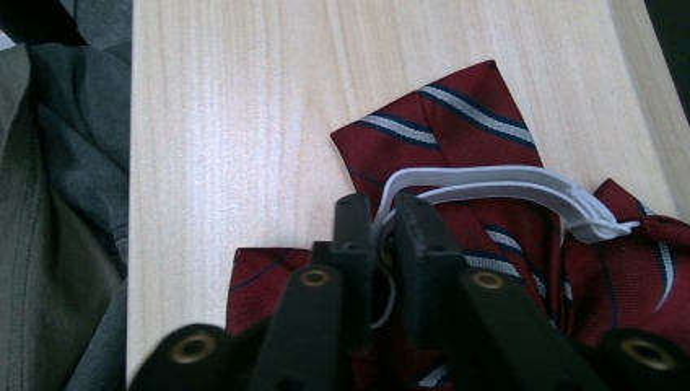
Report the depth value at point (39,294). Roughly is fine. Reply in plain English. I'd say 168mm.
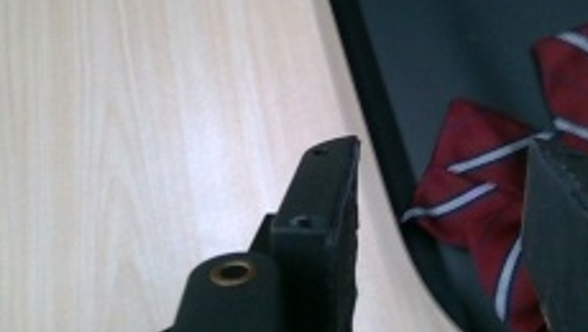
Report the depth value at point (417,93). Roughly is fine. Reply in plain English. I'd say 253mm.
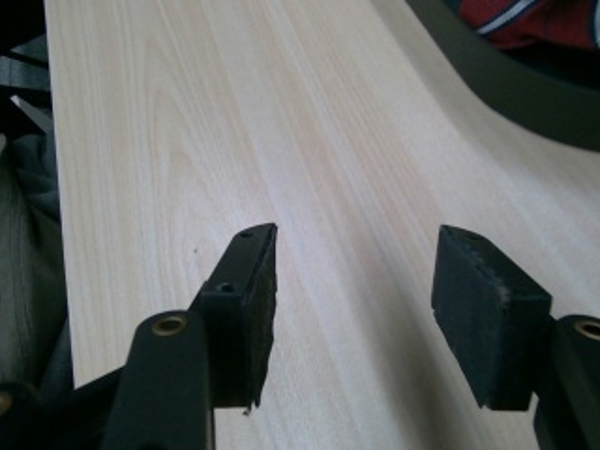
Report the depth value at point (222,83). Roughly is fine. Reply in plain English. I'd say 205mm.
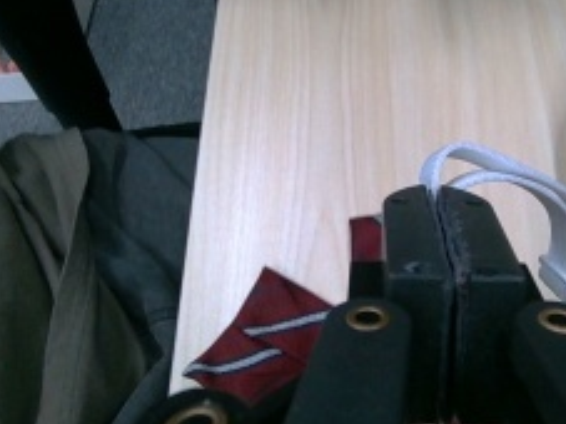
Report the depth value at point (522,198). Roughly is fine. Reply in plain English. I'd say 251mm.
